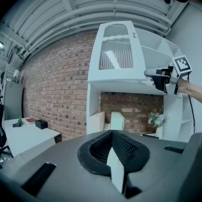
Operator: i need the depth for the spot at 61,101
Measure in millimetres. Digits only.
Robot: 710
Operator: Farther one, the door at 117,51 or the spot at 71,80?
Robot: spot at 71,80
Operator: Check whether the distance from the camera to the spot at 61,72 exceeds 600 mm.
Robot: Yes.
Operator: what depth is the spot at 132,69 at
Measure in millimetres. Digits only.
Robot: 259
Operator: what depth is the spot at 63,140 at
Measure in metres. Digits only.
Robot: 0.698
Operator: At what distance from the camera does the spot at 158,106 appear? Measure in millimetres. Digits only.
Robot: 502
